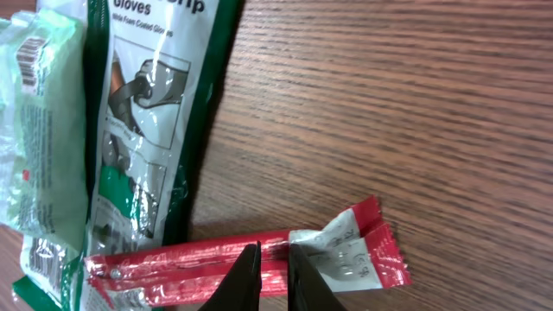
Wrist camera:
From the camera's viewpoint, is pixel 519,248 closer in than pixel 225,217? Reply YES or NO. YES.
Estimate the camera's range to pixel 464,41. Give it in m. Approximately 0.080 meters.
Checking: how far is pixel 188,152 from my camera right now? Give it in m. Approximately 0.125 meters.
Estimate depth: pixel 96,220. Give it in m. Approximately 0.158 meters.
How far is pixel 85,29 located from pixel 519,248? Give it in m. Approximately 0.195 meters.
Quick one: depth of pixel 299,295? Give it in m. Approximately 0.064 meters.
Measure how far pixel 225,217 and pixel 96,220 are from each other. Give it in m. Approximately 0.084 meters.
In this picture, how far from the camera is pixel 85,29? Give it in m. Approximately 0.137 meters.
